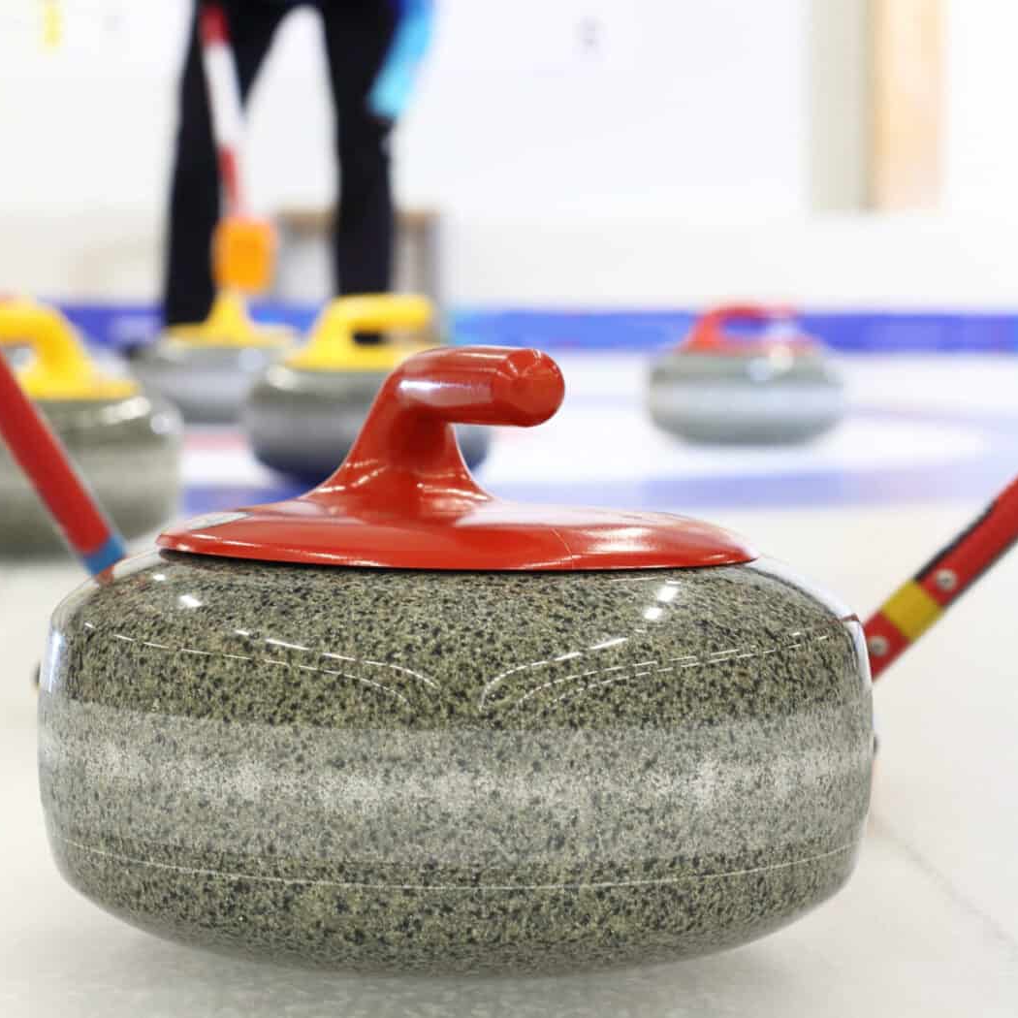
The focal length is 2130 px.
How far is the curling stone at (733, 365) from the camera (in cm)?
352.0
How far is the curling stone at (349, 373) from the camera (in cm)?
285.7
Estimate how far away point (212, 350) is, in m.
4.02
